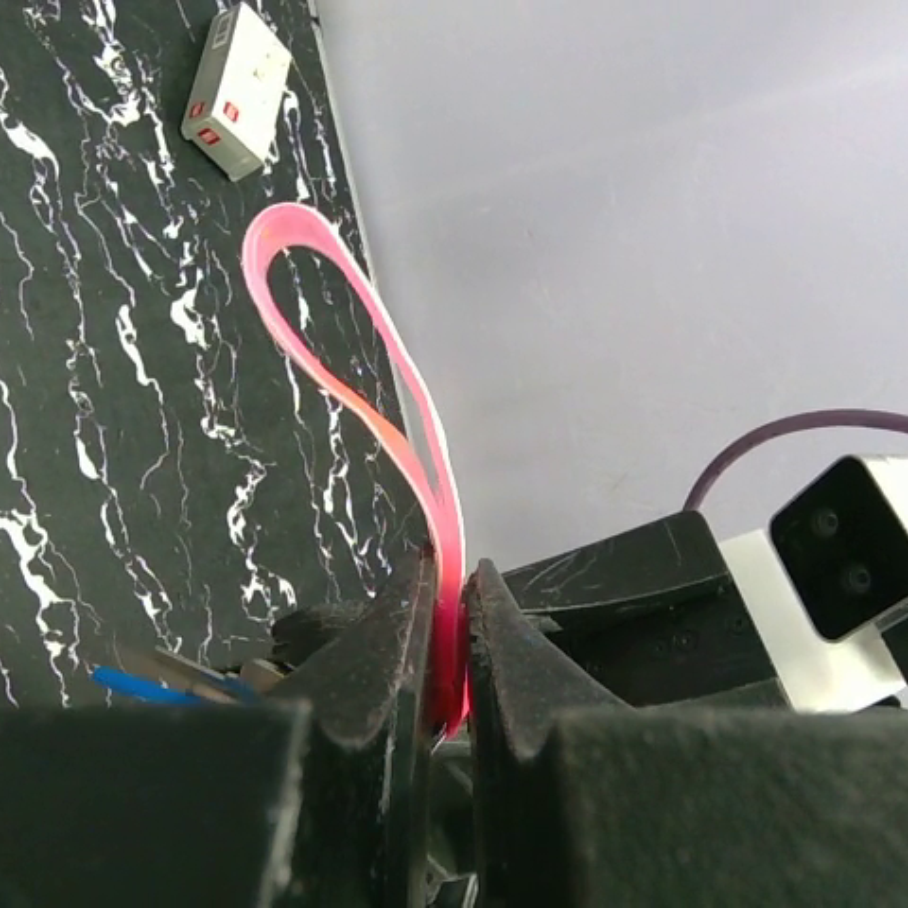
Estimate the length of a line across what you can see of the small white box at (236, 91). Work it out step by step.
Actual size ≈ 6.3 cm
Opposite edges: (195, 79), (280, 104)
Size in pixels = sqrt((280 - 195)^2 + (104 - 79)^2) = 89 px
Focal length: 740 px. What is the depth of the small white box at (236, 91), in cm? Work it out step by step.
Distance = focal length * actual size / size in pixels = 740 * 6.3 / 89 = 52.4 cm
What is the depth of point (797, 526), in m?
0.216
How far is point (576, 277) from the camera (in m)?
0.681
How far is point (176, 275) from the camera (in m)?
0.515
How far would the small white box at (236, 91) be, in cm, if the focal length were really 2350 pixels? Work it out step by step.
Distance = focal length * actual size / size in pixels = 2350 * 6.3 / 89 = 166.3 cm
